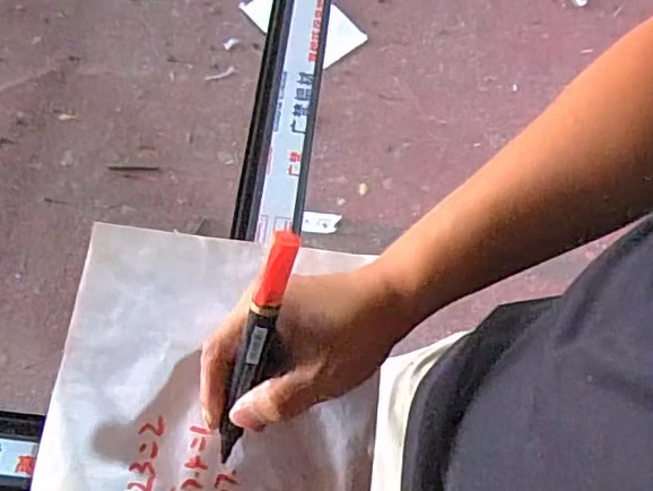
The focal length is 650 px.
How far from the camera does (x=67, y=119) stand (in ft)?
5.10

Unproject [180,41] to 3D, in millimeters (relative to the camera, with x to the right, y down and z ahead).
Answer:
(-380, -529, 1690)

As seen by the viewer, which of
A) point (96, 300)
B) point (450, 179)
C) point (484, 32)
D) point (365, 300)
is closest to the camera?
point (365, 300)

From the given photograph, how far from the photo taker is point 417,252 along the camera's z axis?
387 mm

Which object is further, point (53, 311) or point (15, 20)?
point (15, 20)

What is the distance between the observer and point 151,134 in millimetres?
1575

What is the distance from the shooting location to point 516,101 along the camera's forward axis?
5.543 ft

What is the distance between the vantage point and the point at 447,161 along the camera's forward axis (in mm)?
1603

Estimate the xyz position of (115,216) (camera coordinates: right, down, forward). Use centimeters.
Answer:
(-48.2, -6.6, 149.1)

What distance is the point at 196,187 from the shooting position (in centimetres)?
153.1

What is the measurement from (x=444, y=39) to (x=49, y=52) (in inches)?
40.41

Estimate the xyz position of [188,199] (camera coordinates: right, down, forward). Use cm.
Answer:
(-32.3, -10.7, 151.8)

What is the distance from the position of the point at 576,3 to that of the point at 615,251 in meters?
1.77

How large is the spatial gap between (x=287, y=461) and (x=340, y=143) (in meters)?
1.25

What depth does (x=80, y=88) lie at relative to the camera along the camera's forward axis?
1604 millimetres

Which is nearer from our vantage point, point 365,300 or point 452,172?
point 365,300

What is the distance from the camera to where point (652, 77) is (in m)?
0.36

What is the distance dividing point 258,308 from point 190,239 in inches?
5.12

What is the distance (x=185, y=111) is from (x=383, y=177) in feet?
1.69

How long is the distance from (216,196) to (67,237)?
0.34 meters

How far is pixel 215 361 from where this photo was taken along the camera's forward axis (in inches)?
14.57

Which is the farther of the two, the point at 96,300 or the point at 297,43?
the point at 297,43

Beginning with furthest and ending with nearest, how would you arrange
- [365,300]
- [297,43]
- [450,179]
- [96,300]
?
1. [450,179]
2. [297,43]
3. [96,300]
4. [365,300]
